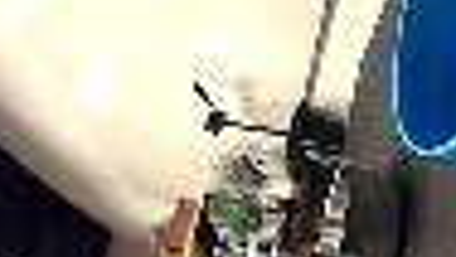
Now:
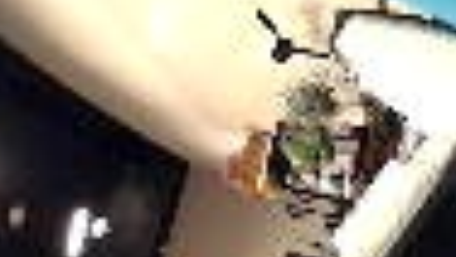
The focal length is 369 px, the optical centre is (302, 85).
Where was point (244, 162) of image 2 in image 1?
[170, 231]
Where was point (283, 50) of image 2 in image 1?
[216, 123]
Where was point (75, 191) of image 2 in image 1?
out of view
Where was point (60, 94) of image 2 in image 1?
out of view
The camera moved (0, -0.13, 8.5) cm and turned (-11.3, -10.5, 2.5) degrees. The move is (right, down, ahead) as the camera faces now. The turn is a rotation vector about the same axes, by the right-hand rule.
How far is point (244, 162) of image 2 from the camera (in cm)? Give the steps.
Same point in image 1: (170, 231)
Lens distortion: too large to triangulate
Estimated depth ≈ 292.0 cm
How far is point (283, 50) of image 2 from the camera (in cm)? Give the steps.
Same point in image 1: (216, 123)
Lens distortion: small
Corrected for the turn = (216, 123) rotated by (11.3, 10.5, -2.5) degrees = (285, 52)
Parallax in x = 285 - 283 = 2 px, too small to triangulate
Estimated depth ≈ 145.4 cm
